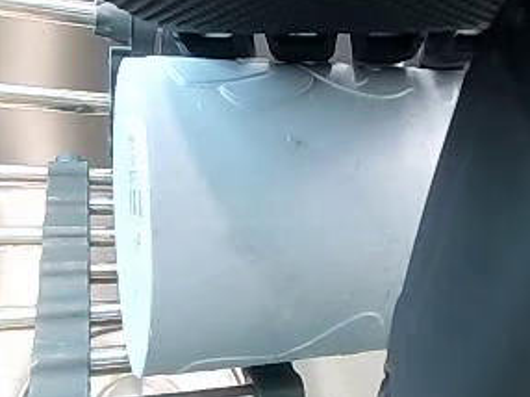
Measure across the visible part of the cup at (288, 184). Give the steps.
Physical span ≈ 5.3 cm
Endpoints: (288, 65), (288, 360)
Apparent span = 360 - 65 = 295 px
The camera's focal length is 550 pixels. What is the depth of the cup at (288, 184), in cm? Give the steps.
Distance from the camera = focal length × physical span / apparent span = 550 × 5.3 / 295 = 9.9 cm
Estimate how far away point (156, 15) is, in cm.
6.9
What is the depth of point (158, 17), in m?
0.07
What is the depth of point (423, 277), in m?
0.07
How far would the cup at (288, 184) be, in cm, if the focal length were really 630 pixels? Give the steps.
Distance from the camera = focal length × physical span / apparent span = 630 × 5.3 / 295 = 11.3 cm
